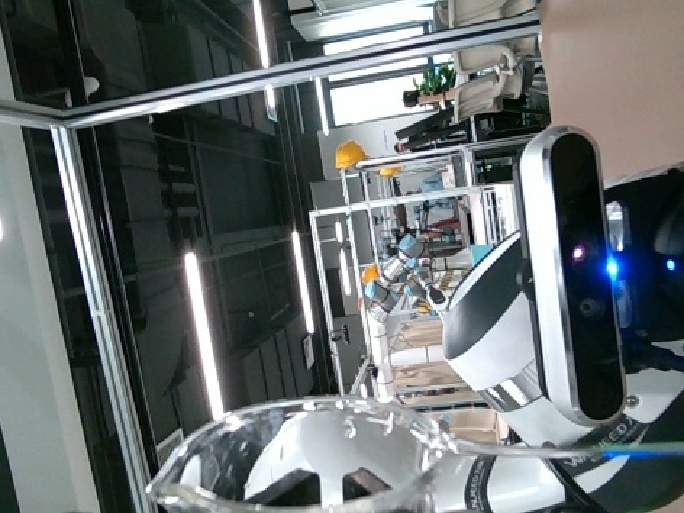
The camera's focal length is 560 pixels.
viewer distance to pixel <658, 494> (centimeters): 35.0
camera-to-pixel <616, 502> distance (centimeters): 35.5
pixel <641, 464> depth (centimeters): 34.6
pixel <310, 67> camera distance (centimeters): 128.0
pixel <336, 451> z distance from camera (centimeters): 14.7
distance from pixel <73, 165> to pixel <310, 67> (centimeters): 61.9
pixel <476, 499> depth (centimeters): 39.5
